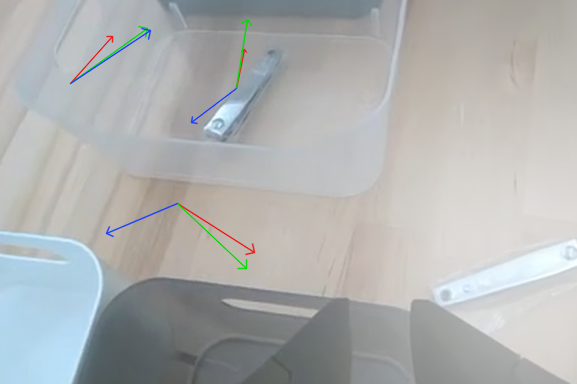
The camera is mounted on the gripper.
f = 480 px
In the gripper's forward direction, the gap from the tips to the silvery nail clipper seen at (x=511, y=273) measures 13.2 centimetres.
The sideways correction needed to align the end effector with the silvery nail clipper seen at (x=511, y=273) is 8.0 centimetres right.
